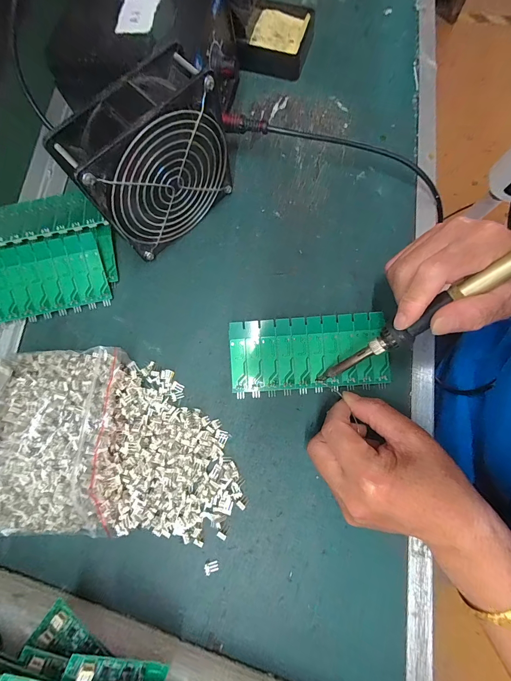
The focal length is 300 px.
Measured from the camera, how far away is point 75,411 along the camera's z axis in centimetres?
25.2

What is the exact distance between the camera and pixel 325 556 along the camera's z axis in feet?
0.806

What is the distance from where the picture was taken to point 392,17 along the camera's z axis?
0.357 meters

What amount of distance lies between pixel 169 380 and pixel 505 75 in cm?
182.1

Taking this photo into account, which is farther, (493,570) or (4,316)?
(4,316)

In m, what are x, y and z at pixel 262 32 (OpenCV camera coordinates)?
(0.007, -0.335, 0.332)

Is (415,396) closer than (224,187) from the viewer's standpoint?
Yes

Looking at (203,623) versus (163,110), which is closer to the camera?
(163,110)

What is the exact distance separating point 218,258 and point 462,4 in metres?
1.794

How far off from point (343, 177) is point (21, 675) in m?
0.451

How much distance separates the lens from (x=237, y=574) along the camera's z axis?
24.5 centimetres

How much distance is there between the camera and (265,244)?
307mm

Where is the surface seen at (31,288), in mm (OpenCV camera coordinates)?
(-209, -48, 285)

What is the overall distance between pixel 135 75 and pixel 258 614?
403 mm

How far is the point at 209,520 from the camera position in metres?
0.250

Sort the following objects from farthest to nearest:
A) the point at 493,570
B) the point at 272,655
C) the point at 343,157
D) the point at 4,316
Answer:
the point at 343,157, the point at 4,316, the point at 272,655, the point at 493,570

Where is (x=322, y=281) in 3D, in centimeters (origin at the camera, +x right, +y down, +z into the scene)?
(6.5, -5.7, 29.6)

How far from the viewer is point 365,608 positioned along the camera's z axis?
0.238 m

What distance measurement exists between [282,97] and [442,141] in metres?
1.227

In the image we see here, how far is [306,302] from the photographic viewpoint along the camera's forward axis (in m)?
0.292

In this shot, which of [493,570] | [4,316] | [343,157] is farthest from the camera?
[343,157]

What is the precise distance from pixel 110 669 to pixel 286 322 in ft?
0.867

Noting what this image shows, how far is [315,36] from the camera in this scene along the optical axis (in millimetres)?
341
